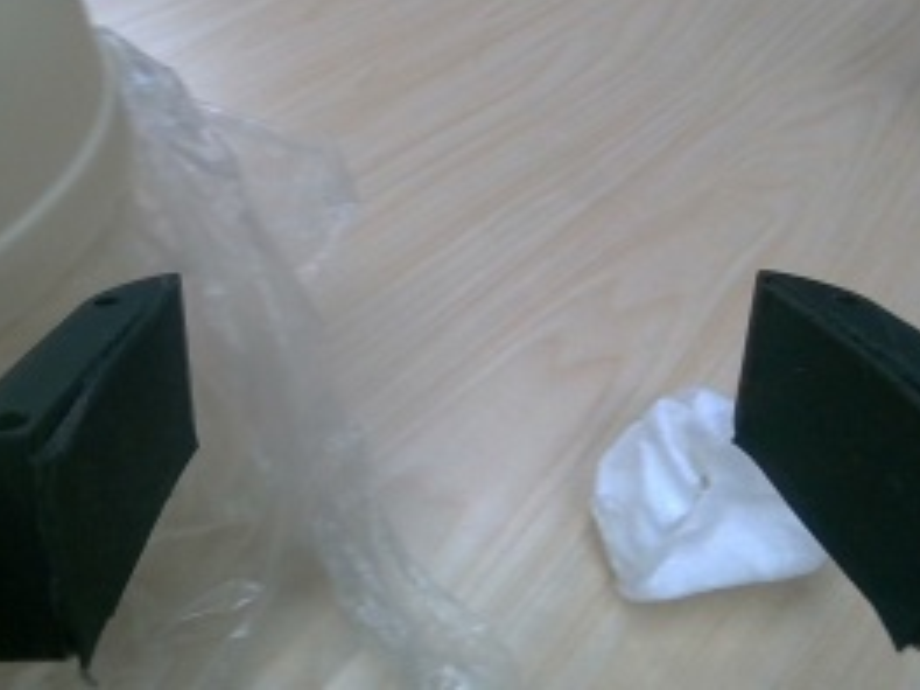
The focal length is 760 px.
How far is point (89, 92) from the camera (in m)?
0.137
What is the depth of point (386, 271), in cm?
29.7
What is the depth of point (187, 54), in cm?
39.6
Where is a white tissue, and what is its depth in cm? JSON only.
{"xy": [704, 530], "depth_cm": 20.7}
